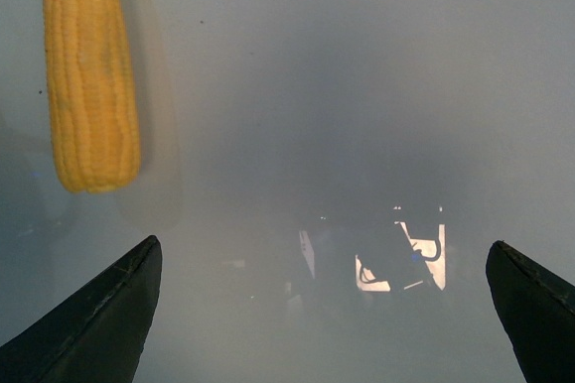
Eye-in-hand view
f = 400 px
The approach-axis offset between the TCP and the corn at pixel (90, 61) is 5.9 inches.
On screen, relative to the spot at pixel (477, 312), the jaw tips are higher.
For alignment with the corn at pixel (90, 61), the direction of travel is left.
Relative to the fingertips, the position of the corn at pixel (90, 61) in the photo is higher.
